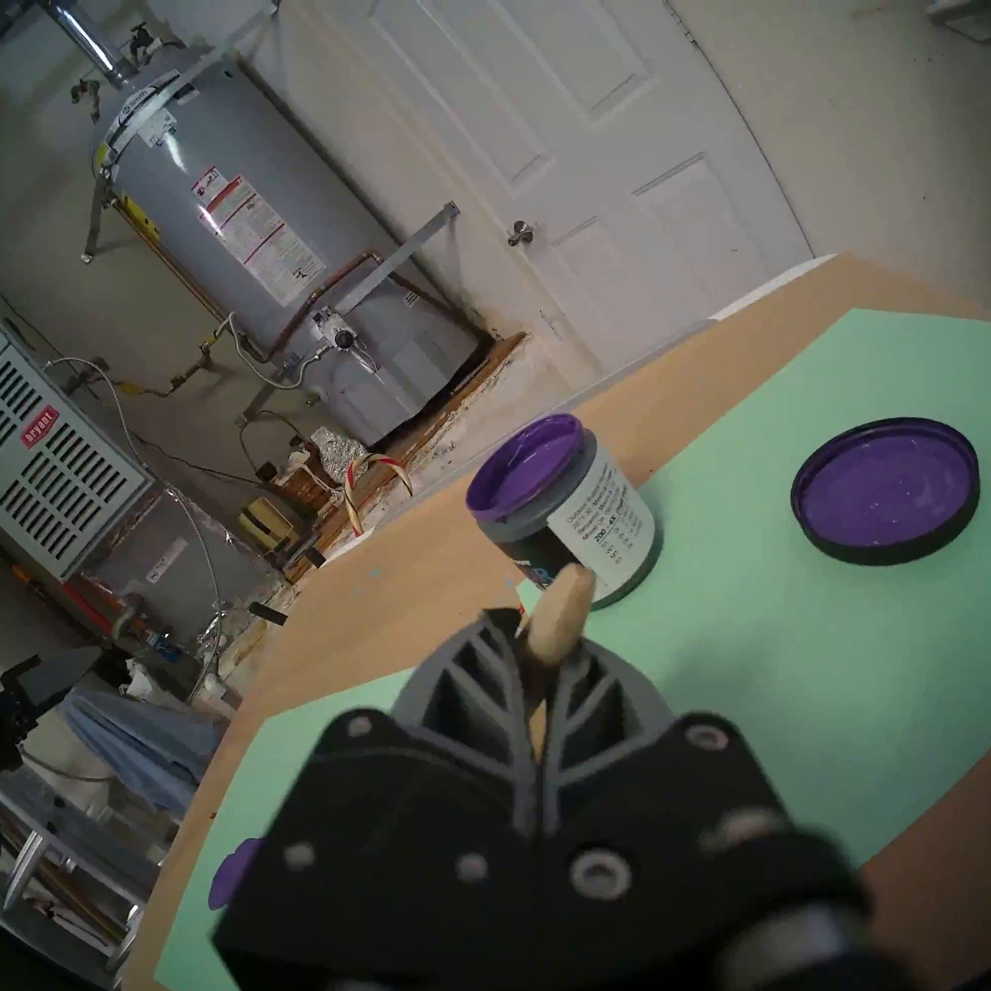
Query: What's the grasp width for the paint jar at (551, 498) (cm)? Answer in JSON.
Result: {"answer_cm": 6.6}
